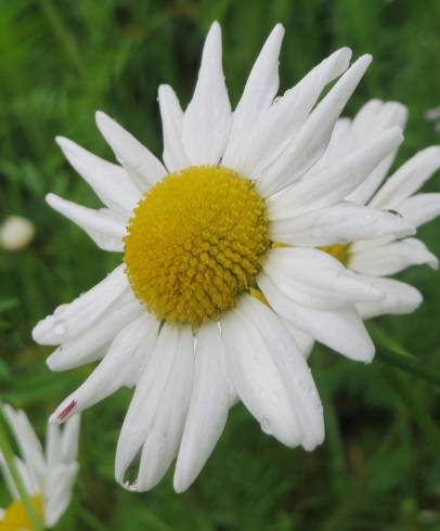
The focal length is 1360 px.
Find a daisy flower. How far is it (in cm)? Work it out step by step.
Location: (219, 263)
Endpoints: (134, 488), (281, 26)
Apparent size = √((281 − 134)² + (488 − 26)²) = 485 px
True size ≈ 4.6 cm
Distance from the camera = focal length × true size ÷ apparent size = 1360 × 4.6 ÷ 485 = 12.9 cm
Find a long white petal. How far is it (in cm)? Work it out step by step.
Location: (203, 408)
Endpoints: (183, 490), (216, 323)
Apparent size = √((216 − 183)² + (490 − 323)²) = 170 px
True size ≈ 1.6 cm
Distance from the camera = focal length × true size ÷ apparent size = 1360 × 1.6 ÷ 170 = 12.8 cm
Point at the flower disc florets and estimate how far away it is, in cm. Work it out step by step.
Location: (196, 244)
Endpoints: (157, 316), (234, 171)
Apparent size = √((234 − 157)² + (316 − 171)²) = 164 px
True size ≈ 1.6 cm
Distance from the camera = focal length × true size ÷ apparent size = 1360 × 1.6 ÷ 164 = 13.3 cm
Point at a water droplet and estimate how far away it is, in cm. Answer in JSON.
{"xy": [132, 474], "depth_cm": 13.4}
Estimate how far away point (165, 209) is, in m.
0.129
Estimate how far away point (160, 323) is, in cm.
13.4
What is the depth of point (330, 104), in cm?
12.3
